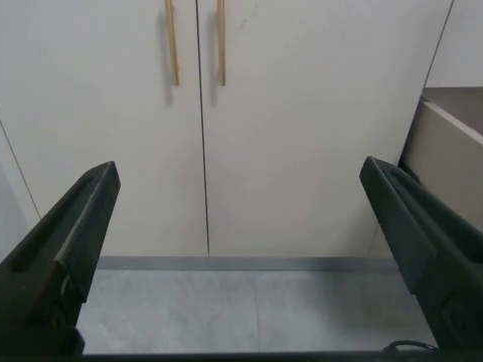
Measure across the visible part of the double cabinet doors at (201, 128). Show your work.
True span ≈ 80.6 cm
Edges: (3, 128), (408, 128)
Span in the image = 408 - 3 = 405 px
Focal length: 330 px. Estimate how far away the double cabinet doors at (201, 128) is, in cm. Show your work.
Depth = focal length * true span / span in the image = 330 * 80.6 / 405 = 65.7 cm
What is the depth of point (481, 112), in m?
0.662
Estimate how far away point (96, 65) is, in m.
0.581
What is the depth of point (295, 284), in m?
0.933
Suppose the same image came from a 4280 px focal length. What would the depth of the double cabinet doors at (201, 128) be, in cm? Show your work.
Depth = focal length * true span / span in the image = 4280 * 80.6 / 405 = 851.8 cm
